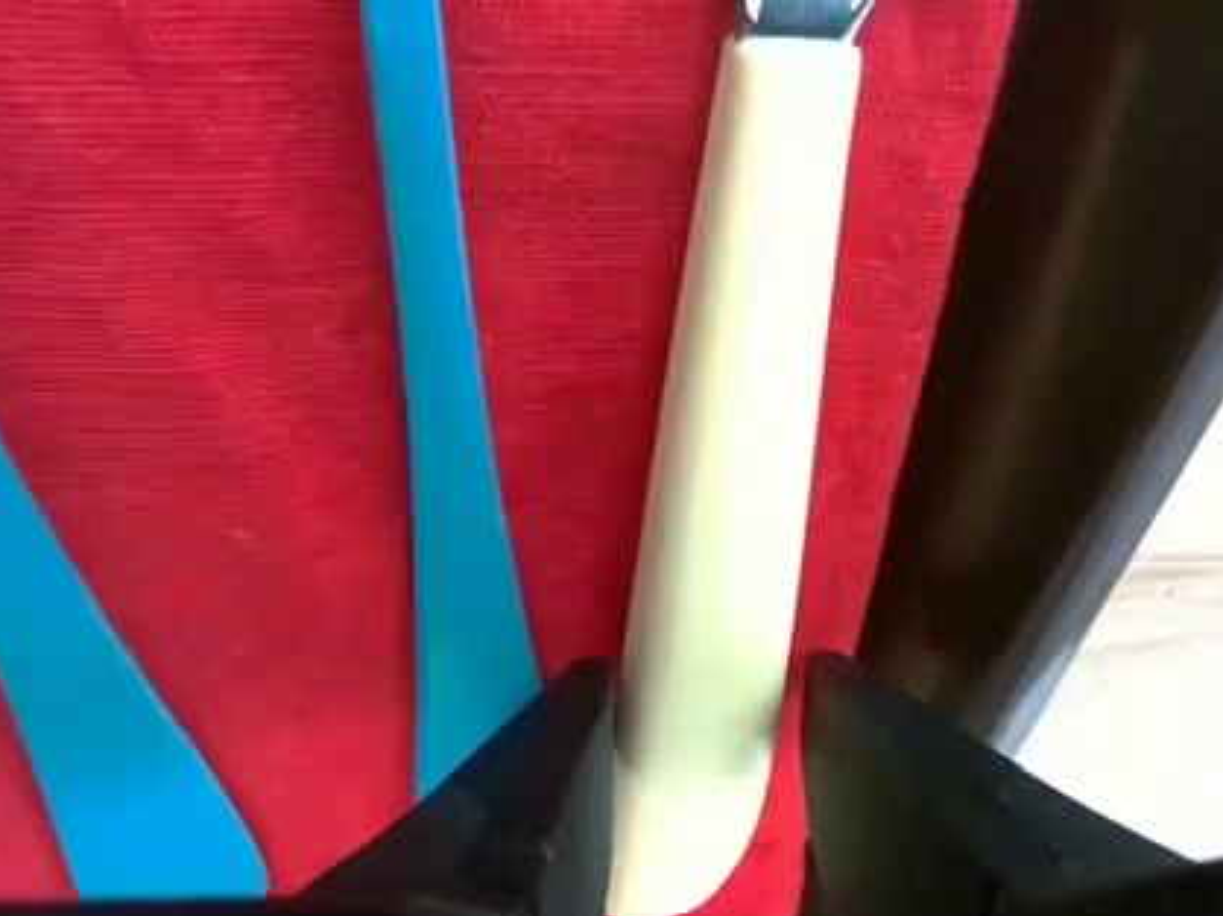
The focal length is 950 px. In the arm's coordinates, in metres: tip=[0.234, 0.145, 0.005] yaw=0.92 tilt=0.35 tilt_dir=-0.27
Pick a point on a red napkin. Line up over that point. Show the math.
Red napkin: pixel (109, 150)
Going straight down, the gripper lands at: (701, 689)
Offset right in the picture ≈ -0.047 m
Offset up in the picture ≈ 0.061 m
Picture right, in the arm's axes = (cos(yaw), sin(yaw)) = (cos(0.92), sin(0.92)) = (0.606, 0.796)
Picture up, in the arm's axes = (-sin(yaw), cos(yaw)) = (-0.796, 0.606)
Move = offset right * picture right + offset up * picture up = -0.047 * (0.606, 0.796) + 0.061 * (-0.796, 0.606) = (-0.077, 0.000) m
Goal = tip + move = (0.234, 0.145) + (-0.077, 0.000) = (0.157, 0.145) m
Distance to move = sqrt((-0.077)^2 + 0.000^2) = 0.077 m
Lined up to begin with (within 0.02 m)? 0.077 >= 0.02, so no
